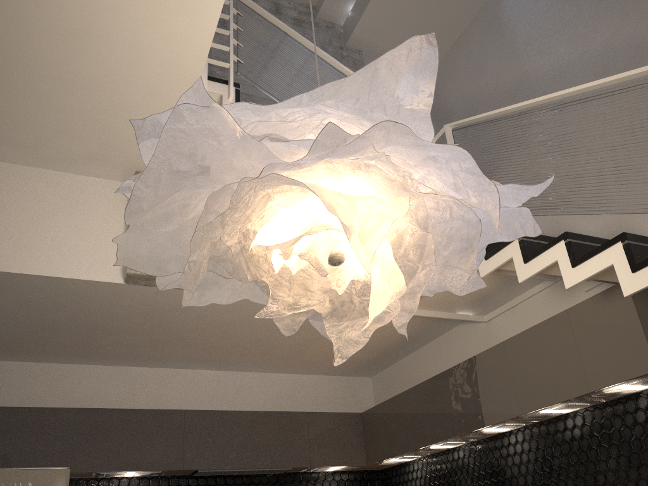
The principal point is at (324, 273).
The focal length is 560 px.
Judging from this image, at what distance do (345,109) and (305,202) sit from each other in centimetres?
24

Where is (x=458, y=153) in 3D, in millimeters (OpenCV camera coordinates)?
(285, -255, 1188)

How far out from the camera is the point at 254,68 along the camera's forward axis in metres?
3.67

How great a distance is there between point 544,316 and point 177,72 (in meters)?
3.02

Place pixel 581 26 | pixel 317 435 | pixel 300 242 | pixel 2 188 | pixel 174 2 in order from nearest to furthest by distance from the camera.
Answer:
1. pixel 300 242
2. pixel 174 2
3. pixel 2 188
4. pixel 581 26
5. pixel 317 435

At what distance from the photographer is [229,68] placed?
11.8 ft

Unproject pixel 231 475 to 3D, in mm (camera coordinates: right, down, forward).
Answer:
(-886, 1927, 5353)

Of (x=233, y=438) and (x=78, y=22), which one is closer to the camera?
(x=78, y=22)

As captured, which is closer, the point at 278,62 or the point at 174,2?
the point at 174,2

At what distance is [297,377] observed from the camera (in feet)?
20.0

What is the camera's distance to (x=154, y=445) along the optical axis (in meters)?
4.87

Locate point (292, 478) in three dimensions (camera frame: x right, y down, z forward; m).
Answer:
(-0.32, 2.03, 5.58)

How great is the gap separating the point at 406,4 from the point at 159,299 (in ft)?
11.5

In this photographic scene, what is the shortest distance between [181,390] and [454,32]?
4.44 m

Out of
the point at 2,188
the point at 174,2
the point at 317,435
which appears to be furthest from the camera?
the point at 317,435

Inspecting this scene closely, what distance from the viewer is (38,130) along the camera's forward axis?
3.59 m

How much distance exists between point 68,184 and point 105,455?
2.27 meters

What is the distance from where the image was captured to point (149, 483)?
16.6 feet

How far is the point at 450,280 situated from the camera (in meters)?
1.59

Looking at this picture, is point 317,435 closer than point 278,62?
No

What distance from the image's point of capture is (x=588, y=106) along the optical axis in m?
2.78

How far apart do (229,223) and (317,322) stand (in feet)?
2.09

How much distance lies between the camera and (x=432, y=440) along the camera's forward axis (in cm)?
464
